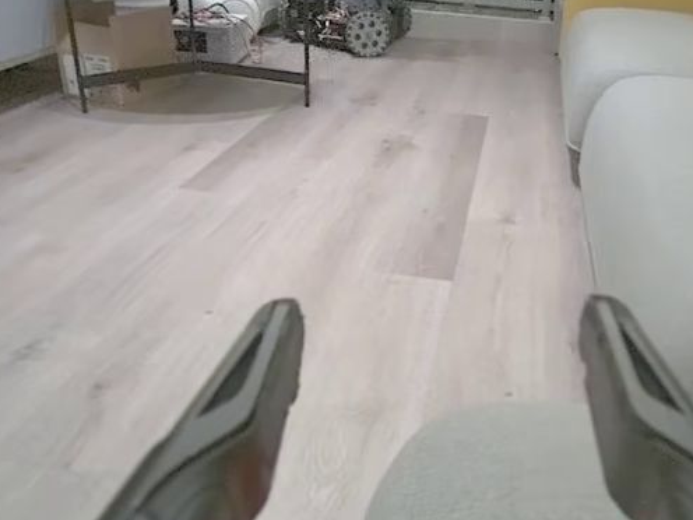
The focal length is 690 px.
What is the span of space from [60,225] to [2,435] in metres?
0.68

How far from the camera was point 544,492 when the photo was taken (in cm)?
46.0

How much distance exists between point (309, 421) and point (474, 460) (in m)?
0.58

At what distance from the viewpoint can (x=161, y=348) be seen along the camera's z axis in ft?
4.00

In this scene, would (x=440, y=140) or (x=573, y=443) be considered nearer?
(x=573, y=443)

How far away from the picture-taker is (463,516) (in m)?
0.46

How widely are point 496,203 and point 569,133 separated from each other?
30.0 cm

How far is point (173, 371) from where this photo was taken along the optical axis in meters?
1.17

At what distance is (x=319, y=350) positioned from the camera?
3.967 feet

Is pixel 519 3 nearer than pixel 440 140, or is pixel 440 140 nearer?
pixel 440 140

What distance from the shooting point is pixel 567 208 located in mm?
1706

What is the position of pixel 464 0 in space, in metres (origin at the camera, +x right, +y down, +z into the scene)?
(0.650, -1.416, 3.700)

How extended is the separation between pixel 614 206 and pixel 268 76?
162.3 centimetres

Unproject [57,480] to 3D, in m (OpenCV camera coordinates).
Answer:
(-0.365, 0.281, 0.975)

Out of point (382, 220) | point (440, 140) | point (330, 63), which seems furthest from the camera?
point (330, 63)

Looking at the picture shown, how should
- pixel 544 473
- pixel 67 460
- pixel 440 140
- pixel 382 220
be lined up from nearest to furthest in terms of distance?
pixel 544 473 < pixel 67 460 < pixel 382 220 < pixel 440 140

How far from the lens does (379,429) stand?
3.397 ft

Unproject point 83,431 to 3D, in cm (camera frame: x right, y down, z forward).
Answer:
(-36.1, 23.7, 105.0)

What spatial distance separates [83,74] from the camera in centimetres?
234.4

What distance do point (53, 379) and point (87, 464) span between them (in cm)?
21.3

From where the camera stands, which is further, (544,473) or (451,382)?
(451,382)

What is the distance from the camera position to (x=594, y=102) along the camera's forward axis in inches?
66.48

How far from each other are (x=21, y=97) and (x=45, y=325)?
1504 millimetres
